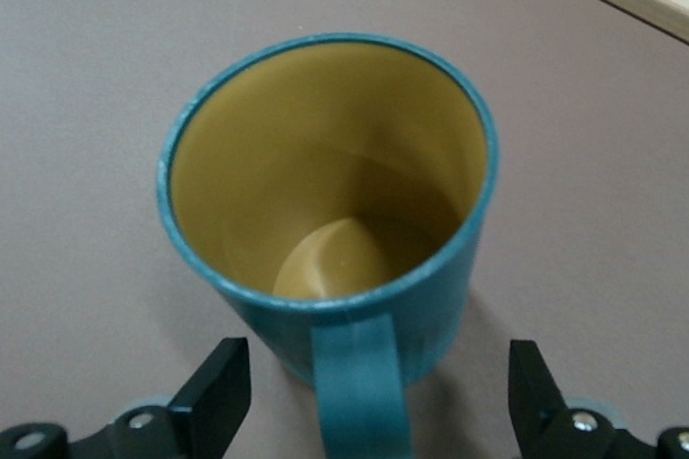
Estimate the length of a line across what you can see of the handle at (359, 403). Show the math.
Physical size ~ 1.7 cm
Opposite edges: (317, 410), (403, 396)
Size in pixels = sqrt((403 - 317)**2 + (410 - 396)**2) = 87 px
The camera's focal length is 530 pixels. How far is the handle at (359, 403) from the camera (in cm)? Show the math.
Distance = focal length * physical size / size in pixels = 530 * 1.7 / 87 = 10.4 cm
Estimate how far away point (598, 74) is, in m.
0.28
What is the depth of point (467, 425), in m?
0.18
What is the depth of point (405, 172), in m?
0.19
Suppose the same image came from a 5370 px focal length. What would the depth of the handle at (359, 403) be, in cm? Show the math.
Distance = focal length * physical size / size in pixels = 5370 * 1.7 / 87 = 104.9 cm
